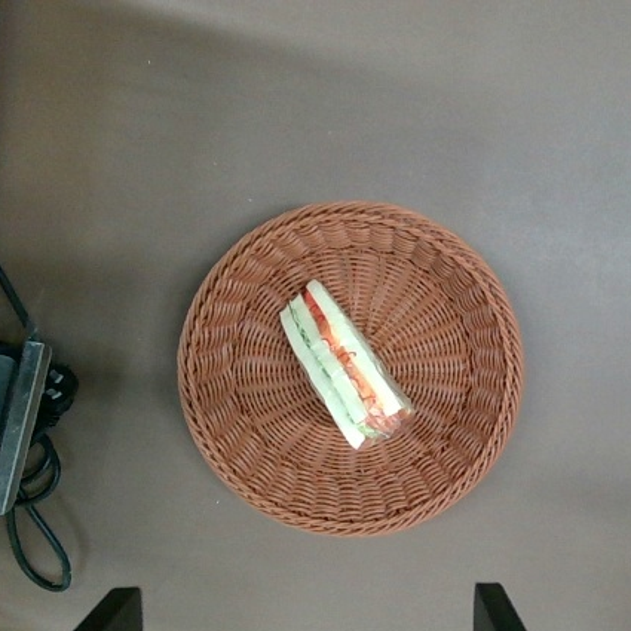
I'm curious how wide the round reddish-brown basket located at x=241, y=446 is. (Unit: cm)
29.2 cm
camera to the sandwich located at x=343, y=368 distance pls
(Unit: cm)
44.6 cm
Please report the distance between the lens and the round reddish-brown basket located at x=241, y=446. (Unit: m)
0.523 m
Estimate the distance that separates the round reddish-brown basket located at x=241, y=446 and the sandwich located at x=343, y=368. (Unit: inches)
5.7 in
